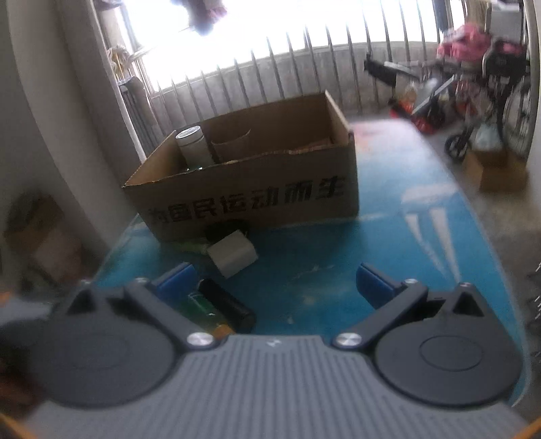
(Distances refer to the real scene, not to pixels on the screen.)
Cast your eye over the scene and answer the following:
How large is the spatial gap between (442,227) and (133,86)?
6.198 ft

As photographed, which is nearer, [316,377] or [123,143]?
[316,377]

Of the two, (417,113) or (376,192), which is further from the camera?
(417,113)

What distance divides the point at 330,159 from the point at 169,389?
249 mm

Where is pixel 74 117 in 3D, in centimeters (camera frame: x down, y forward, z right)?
(-46.2, 88.2, -98.7)

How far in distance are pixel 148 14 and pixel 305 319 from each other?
2.54m

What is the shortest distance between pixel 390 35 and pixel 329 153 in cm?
187.6

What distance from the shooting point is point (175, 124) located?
7.312ft

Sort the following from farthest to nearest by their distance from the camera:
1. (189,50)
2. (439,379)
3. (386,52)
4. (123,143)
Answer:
1. (189,50)
2. (386,52)
3. (123,143)
4. (439,379)

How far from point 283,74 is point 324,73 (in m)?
0.32

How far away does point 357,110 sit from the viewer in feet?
6.14

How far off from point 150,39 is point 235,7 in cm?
87.3

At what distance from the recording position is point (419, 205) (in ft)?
0.98

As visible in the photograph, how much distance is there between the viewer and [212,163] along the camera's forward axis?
0.49m

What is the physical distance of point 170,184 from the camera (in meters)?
0.29

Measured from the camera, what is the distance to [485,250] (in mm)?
212

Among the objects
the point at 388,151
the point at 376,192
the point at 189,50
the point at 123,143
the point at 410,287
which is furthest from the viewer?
the point at 189,50

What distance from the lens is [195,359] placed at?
5.0 centimetres

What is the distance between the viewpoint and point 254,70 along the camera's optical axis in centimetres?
181.1

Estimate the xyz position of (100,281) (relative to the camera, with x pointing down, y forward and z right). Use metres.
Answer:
(0.120, 0.344, -0.301)

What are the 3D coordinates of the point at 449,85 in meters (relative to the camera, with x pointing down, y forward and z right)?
(-0.581, 0.847, 0.805)

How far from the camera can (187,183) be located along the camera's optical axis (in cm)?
28.5

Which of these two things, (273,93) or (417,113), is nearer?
(417,113)
